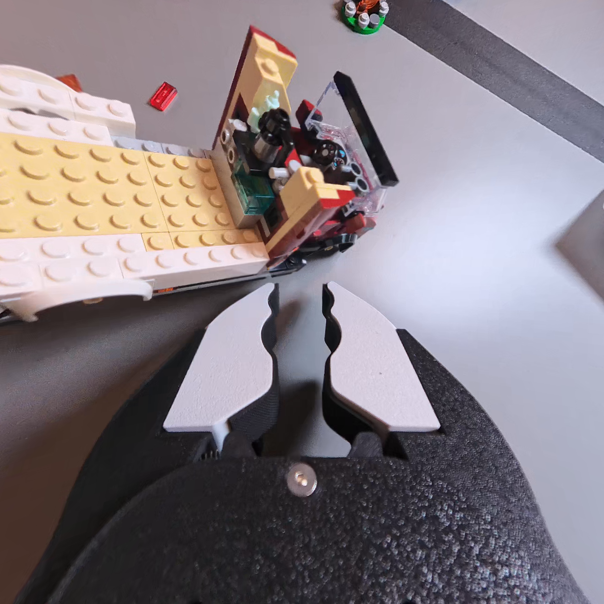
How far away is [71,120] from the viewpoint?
78mm

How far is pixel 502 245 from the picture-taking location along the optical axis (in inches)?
7.06

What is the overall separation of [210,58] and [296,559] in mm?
240

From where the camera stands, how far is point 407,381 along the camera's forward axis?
0.074m

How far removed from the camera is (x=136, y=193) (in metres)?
0.082

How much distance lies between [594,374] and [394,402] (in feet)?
0.696

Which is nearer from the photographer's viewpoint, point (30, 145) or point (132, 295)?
point (30, 145)

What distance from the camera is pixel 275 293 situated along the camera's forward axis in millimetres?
118

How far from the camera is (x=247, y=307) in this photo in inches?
4.18

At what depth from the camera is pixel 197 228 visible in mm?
90

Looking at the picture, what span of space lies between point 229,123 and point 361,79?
5.74 inches

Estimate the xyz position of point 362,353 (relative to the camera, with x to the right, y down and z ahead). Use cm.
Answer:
(2.0, 1.7, 8.4)

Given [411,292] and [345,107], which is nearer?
[345,107]

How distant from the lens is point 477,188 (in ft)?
0.594

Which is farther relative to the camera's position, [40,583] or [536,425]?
[536,425]

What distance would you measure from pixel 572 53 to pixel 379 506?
0.354 metres

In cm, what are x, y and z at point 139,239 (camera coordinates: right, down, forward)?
(-5.0, -1.9, 7.8)

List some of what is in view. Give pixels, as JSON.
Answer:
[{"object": "clear windshield", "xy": [353, 153]}]
